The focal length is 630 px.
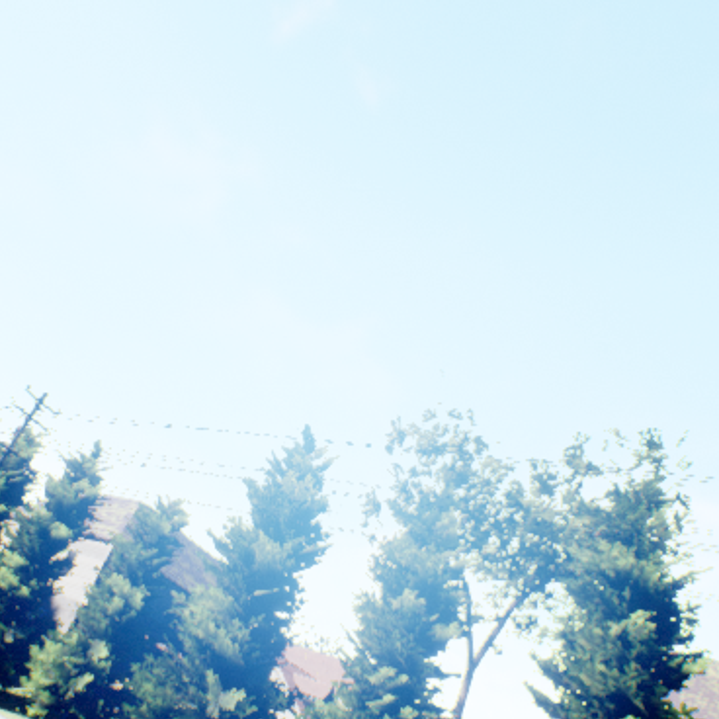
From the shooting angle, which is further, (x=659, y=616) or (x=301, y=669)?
(x=301, y=669)

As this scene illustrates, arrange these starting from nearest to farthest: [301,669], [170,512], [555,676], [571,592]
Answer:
[555,676], [571,592], [170,512], [301,669]

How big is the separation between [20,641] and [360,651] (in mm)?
14258

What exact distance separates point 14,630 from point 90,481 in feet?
22.3

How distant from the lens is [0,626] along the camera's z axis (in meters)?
21.7

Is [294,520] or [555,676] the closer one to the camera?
[555,676]

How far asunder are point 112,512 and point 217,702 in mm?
24085

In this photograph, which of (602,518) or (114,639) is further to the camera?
(114,639)

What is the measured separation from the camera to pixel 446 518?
18884 mm

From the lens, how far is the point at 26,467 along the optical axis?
87.5 ft

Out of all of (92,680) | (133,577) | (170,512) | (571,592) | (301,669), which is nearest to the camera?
(571,592)

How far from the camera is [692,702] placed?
77.9ft

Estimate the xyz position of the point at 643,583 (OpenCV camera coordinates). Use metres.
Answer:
(6.81, 5.58, 15.37)

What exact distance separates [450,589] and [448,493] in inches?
136

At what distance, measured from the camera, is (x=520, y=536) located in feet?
123

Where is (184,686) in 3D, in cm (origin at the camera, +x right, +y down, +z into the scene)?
(-570, 1077, 1898)

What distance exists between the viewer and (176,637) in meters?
36.2

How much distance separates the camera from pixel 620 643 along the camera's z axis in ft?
49.6

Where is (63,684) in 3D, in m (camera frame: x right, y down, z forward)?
(-9.67, 10.76, 18.75)

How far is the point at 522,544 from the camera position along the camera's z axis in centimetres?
3703

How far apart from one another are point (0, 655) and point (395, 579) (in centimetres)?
1602

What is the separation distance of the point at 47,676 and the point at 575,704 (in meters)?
17.0

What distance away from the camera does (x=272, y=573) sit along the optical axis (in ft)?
64.6
